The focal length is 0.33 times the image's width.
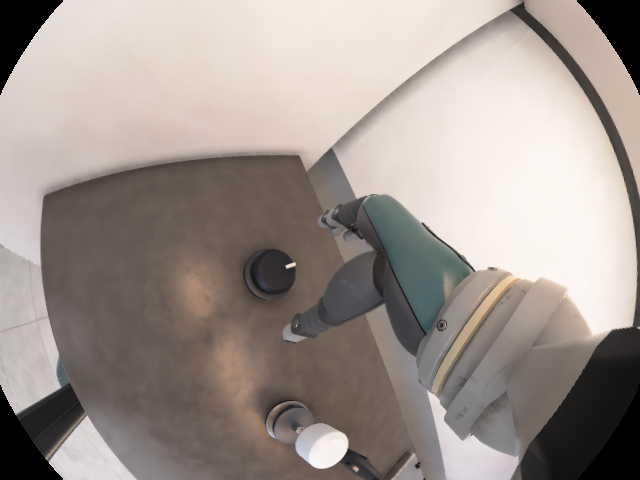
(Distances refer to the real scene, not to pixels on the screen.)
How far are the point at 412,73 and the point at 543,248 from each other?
0.499 meters

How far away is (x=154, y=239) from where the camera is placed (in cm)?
30.3

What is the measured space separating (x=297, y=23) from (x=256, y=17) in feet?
0.204

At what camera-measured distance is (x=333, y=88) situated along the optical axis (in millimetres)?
362

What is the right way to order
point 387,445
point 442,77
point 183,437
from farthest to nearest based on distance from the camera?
1. point 387,445
2. point 442,77
3. point 183,437

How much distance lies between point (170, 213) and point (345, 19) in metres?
0.457

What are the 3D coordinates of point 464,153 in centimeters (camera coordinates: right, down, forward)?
(33.2, -19.9, 37.9)

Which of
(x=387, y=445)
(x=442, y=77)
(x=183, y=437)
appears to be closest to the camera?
(x=183, y=437)

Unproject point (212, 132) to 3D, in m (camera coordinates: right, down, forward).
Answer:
(-0.217, -0.217, 0.351)

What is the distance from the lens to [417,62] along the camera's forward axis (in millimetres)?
320

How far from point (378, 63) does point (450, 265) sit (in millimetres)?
445

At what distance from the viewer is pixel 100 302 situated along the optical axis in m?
0.207

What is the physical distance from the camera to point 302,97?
0.362m

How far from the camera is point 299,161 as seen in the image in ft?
1.888

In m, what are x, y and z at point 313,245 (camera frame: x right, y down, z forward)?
(-0.016, 0.013, 0.509)

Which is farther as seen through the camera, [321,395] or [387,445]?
[387,445]

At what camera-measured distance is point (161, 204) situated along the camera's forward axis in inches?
12.87

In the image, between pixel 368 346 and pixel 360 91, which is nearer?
pixel 360 91

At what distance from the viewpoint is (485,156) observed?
34.3 centimetres

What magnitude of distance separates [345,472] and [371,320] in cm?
66.7

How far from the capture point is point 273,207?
0.478 meters

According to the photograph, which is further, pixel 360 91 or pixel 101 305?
pixel 360 91

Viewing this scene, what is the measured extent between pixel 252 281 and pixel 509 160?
1.938ft
